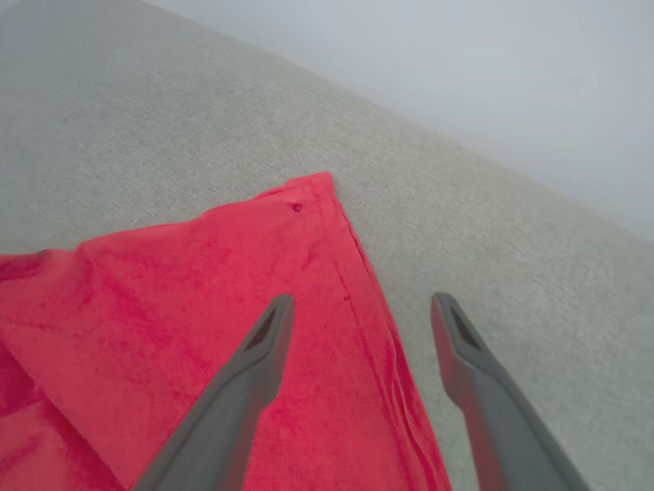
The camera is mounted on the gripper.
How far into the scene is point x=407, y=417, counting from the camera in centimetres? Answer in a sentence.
That's 18.6 centimetres.

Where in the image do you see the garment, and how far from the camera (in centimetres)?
x=191, y=286, 22.4 centimetres

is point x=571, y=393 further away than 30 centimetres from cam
No.

